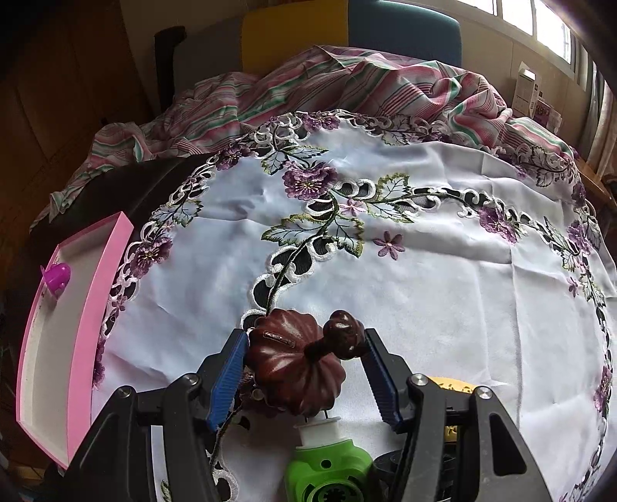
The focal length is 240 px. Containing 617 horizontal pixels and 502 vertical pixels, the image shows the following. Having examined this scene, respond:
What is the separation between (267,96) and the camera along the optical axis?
460 mm

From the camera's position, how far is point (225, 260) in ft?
0.681

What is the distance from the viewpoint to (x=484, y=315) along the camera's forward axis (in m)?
0.152

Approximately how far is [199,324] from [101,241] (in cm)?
22.6

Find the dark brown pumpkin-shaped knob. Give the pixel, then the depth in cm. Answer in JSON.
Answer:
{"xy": [295, 363], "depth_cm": 10.8}

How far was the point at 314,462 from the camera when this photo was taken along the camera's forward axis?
91mm

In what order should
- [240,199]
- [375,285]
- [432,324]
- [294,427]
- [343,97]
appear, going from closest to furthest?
[294,427] < [432,324] < [375,285] < [240,199] < [343,97]

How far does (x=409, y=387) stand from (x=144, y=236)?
29.7cm

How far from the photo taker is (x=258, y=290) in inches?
7.42

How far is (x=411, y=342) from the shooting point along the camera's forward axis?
0.500 feet

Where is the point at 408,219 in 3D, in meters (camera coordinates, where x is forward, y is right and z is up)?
(0.206, 0.100, 0.047)

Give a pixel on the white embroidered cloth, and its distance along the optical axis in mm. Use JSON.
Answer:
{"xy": [424, 270], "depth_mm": 184}

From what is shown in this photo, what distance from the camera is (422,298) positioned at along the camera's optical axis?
17.0 centimetres

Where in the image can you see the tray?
(83,340)

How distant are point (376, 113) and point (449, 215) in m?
0.245

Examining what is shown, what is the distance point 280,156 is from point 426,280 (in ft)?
0.788

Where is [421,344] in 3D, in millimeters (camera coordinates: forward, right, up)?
(150, 86, -54)

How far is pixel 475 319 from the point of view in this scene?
0.500 ft

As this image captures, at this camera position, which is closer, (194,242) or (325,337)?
(325,337)

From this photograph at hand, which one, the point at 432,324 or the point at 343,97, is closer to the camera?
the point at 432,324
